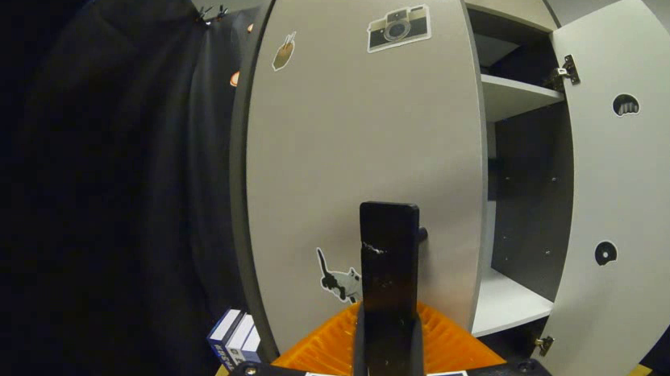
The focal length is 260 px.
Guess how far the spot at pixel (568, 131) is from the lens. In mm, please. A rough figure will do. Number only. 283
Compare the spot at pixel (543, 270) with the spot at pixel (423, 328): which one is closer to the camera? spot at pixel (423, 328)
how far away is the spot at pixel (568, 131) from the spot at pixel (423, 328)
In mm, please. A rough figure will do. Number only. 427
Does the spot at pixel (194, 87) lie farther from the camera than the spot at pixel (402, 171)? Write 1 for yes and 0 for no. 1
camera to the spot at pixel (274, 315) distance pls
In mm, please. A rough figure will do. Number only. 272
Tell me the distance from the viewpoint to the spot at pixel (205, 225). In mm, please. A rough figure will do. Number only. 735
